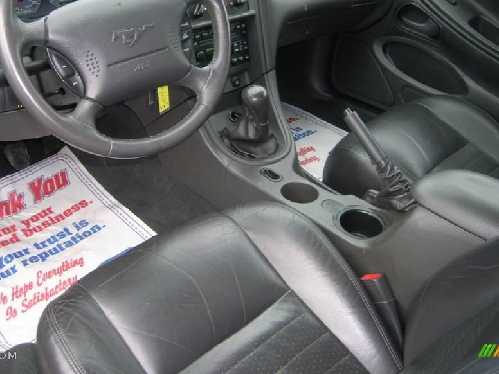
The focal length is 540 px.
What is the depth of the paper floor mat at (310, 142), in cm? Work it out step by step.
Opposite edges: (282, 103), (345, 135)
Physical size ~ 31.9 cm
Apparent size = sqrt((345 - 282)**2 + (135 - 103)**2) = 71 px
Depth = focal length * physical size / apparent size = 540 * 31.9 / 71 = 242.6 cm
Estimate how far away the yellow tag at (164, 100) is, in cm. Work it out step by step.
Opposite edges: (160, 87), (163, 113)
Physical size ~ 8.6 cm
Apparent size = sqrt((163 - 160)**2 + (113 - 87)**2) = 26 px
Depth = focal length * physical size / apparent size = 540 * 8.6 / 26 = 178.6 cm
